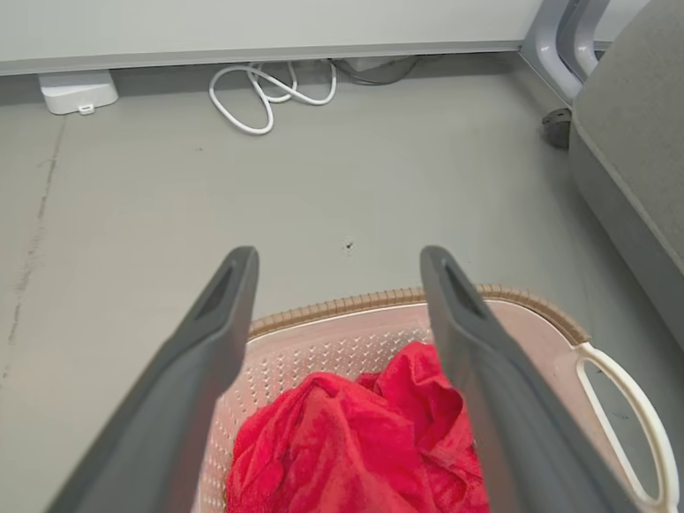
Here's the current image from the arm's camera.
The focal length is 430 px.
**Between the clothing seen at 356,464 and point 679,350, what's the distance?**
My estimate is 44.2 cm.

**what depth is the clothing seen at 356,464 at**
Approximately 26.2 cm.

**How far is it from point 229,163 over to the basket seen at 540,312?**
They're about 42.5 cm apart.

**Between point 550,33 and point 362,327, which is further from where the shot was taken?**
Point 550,33 is farther.

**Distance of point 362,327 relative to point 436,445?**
About 9.4 cm.

